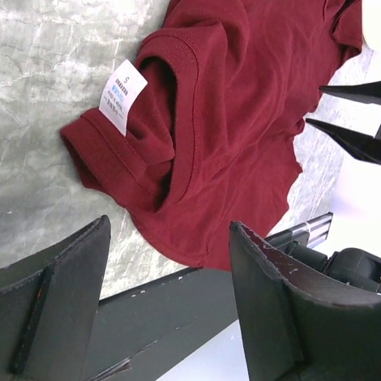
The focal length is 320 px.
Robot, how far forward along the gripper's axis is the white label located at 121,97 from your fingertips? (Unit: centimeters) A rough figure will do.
6 centimeters.
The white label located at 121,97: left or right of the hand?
Left.
